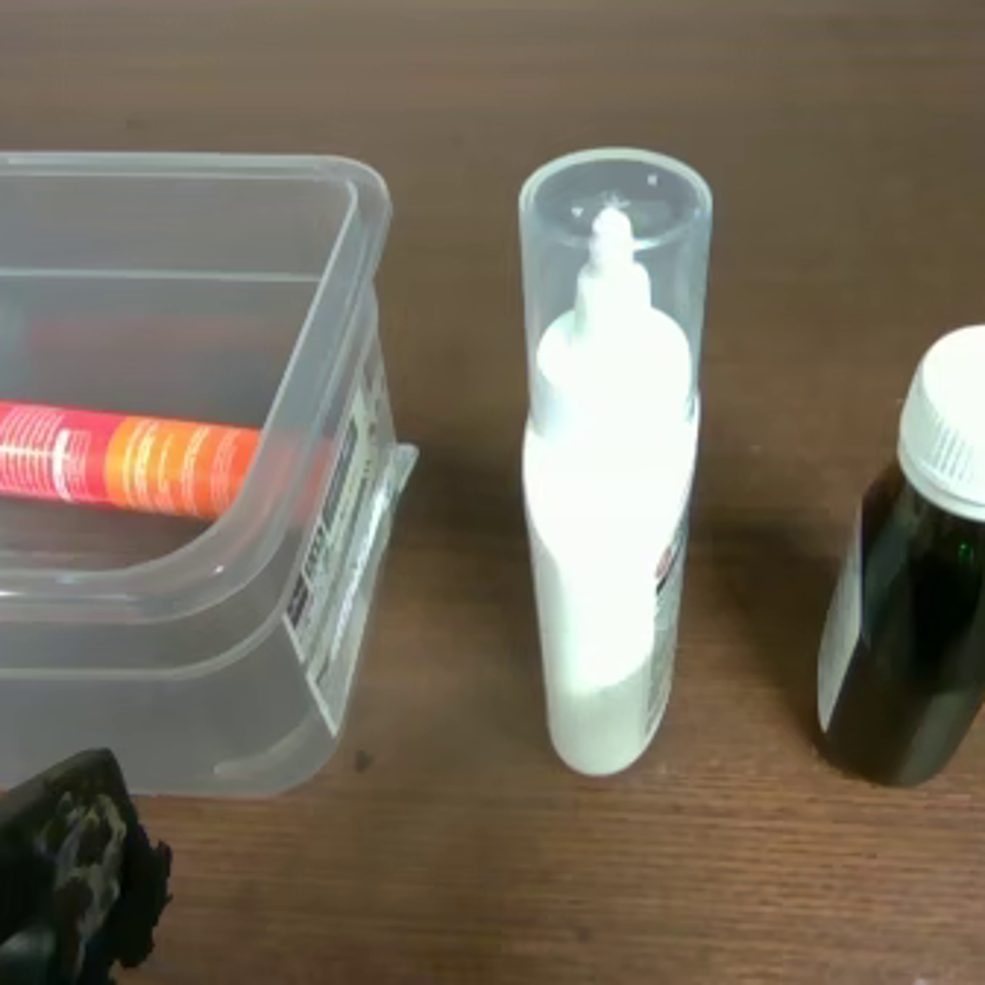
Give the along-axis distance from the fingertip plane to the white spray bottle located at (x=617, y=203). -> 80mm
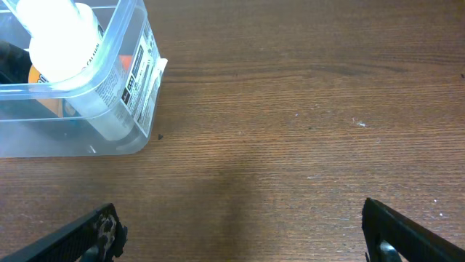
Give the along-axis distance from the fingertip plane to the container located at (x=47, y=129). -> 86mm
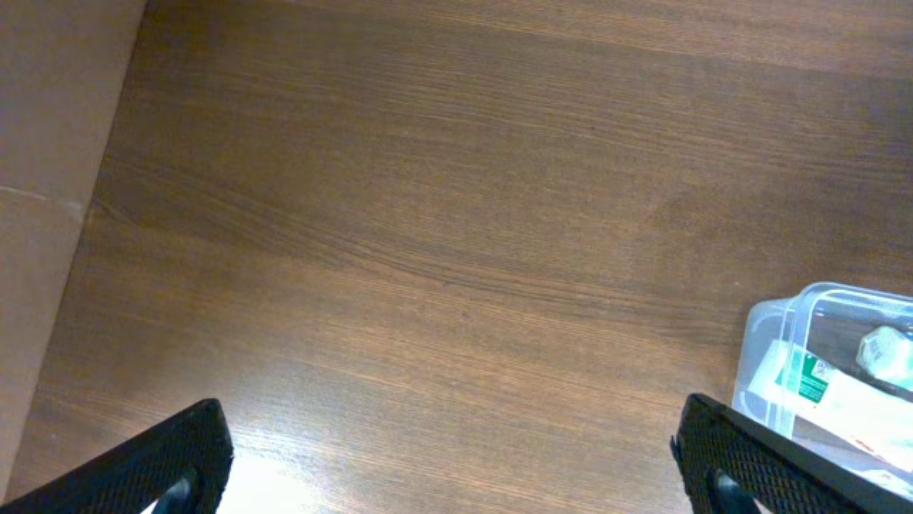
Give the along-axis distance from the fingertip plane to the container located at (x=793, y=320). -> 211mm
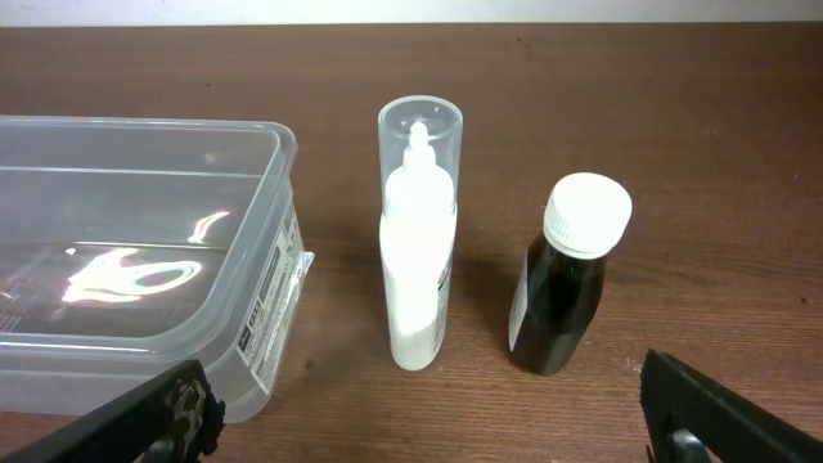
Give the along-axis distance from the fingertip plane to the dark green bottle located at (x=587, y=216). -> 70mm
